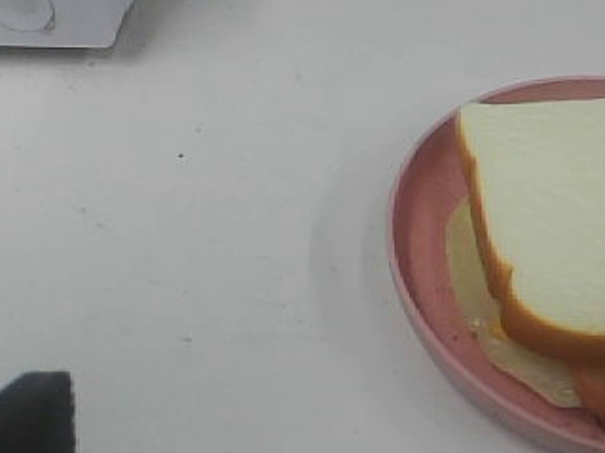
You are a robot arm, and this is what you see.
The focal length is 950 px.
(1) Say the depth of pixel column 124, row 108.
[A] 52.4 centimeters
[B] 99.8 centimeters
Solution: [A]
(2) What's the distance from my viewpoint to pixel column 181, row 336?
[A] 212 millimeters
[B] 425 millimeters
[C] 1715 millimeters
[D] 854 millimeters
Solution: [B]
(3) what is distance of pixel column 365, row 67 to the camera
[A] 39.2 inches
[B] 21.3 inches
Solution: [B]
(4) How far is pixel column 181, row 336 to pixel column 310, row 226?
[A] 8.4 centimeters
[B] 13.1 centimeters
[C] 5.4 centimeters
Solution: [A]
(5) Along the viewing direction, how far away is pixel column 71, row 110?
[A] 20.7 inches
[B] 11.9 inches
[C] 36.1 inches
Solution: [A]
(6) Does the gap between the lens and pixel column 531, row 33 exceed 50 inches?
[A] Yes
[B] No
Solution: [B]
